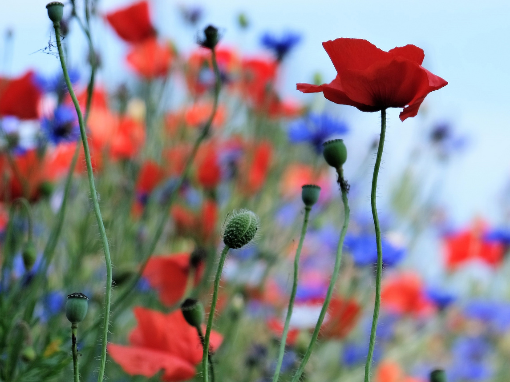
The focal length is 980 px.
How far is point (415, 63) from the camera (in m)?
0.469
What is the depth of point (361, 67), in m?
0.477
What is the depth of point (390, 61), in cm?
46.5
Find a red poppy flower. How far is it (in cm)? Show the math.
Pixel: (376, 77)
Opposite edges: (297, 84), (445, 84)
Size in the image = 445 − 297 = 148 px
Real size ≈ 7.2 cm
Depth = focal length × real size / size in the image = 980 × 7.2 / 148 = 47.7 cm
